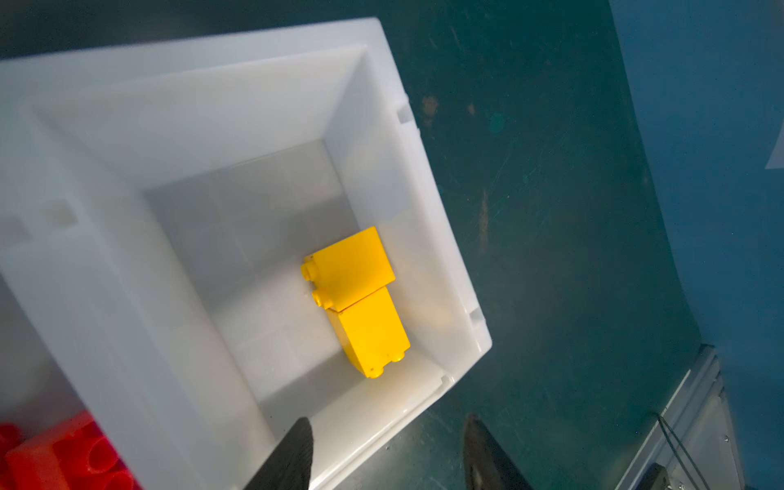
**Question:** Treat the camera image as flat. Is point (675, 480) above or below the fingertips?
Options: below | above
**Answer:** below

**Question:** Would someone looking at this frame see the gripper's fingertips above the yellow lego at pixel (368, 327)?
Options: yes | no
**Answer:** no

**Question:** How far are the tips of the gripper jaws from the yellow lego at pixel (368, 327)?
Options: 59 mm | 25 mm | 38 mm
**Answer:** 59 mm

